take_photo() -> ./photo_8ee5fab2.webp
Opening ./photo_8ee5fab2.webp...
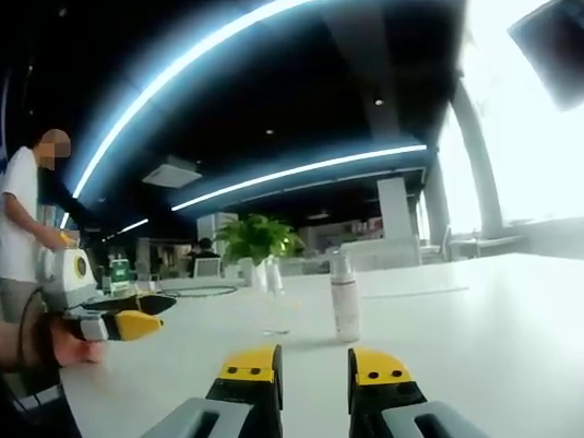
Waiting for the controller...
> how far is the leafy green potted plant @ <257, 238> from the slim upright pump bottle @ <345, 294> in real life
0.69 meters
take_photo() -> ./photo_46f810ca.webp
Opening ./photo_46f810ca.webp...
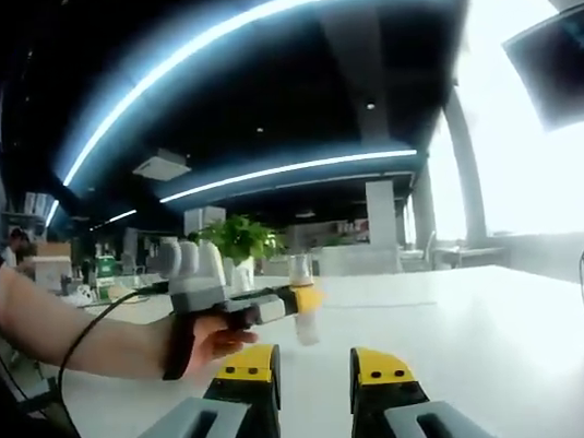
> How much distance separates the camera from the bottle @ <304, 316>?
0.29 meters
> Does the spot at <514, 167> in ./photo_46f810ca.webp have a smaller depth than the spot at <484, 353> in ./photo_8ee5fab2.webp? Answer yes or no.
no
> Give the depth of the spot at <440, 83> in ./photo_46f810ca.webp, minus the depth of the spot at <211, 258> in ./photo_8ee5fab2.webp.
-1.27 meters
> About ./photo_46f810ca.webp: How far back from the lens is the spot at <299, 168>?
4.18 meters
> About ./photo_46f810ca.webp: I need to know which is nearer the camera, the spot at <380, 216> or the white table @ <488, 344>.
the white table @ <488, 344>
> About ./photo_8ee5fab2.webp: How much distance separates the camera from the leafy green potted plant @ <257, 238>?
0.94 meters
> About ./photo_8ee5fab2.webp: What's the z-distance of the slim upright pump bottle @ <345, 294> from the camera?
0.28 meters
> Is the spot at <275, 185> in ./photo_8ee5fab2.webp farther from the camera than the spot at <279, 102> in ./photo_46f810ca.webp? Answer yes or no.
yes
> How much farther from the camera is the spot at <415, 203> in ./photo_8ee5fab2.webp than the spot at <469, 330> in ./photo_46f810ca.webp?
4.56 meters
